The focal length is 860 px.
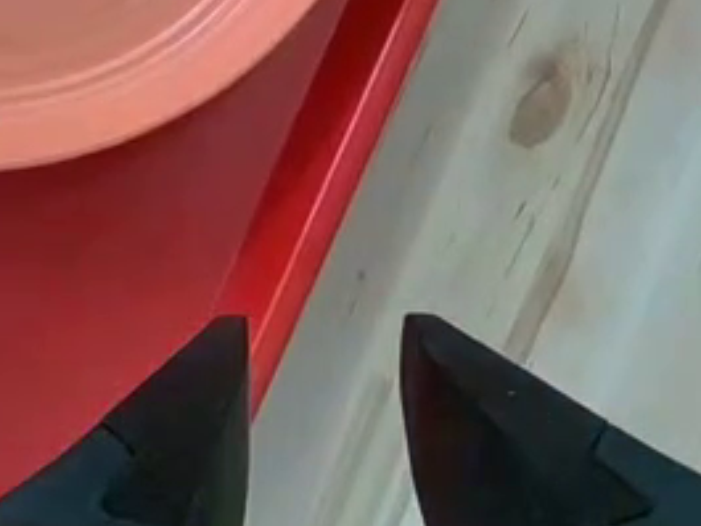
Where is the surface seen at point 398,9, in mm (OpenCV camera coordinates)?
(14, -79, 265)

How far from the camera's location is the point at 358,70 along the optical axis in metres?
0.267

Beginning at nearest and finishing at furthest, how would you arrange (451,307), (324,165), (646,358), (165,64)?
(165,64), (324,165), (451,307), (646,358)

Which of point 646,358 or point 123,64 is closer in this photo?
point 123,64

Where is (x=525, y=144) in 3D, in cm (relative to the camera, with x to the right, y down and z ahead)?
(6.0, -4.2, 30.4)

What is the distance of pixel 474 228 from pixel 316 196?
66 millimetres

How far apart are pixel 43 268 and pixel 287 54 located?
103mm

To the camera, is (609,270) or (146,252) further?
(609,270)

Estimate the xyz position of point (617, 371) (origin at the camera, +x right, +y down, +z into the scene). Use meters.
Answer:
(0.094, 0.038, 0.321)

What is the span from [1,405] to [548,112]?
20.7cm

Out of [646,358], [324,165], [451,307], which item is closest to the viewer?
[324,165]

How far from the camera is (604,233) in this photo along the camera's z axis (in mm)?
316

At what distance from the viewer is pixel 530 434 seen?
0.076 m

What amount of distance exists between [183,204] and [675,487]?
216 mm

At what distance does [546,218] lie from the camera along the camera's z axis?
0.308m

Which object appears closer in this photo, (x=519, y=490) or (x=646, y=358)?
(x=519, y=490)

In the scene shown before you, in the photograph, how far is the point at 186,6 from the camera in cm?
24.9

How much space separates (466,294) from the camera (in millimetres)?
301

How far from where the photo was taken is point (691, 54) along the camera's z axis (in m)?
0.322

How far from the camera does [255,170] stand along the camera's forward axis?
0.273 metres

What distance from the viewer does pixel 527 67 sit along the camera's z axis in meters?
0.302

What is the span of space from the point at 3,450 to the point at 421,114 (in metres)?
0.172

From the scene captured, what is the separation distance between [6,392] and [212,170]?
9.3 cm
